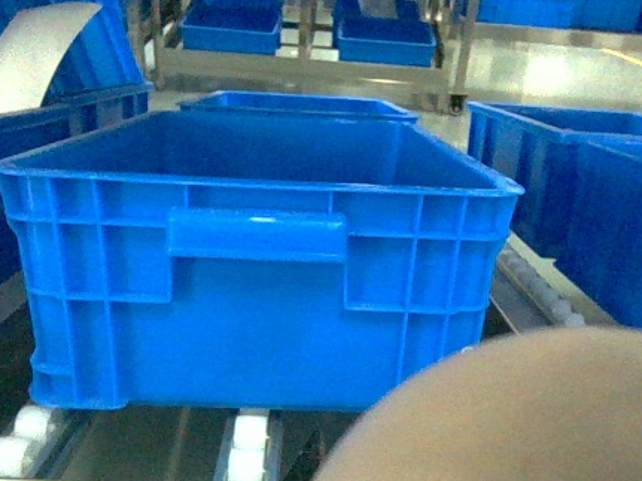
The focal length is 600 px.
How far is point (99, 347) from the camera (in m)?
0.388
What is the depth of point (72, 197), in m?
0.346
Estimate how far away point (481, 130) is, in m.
1.053
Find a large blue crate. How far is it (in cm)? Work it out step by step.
Pixel: (231, 259)
Endpoints: (22, 259), (493, 261)
Size in the image = sqrt((493 - 22)**2 + (261 - 259)**2) = 471 px
Actual size ~ 28.8 cm
Distance from the camera = focal length * actual size / size in the image = 600 * 28.8 / 471 = 36.7 cm
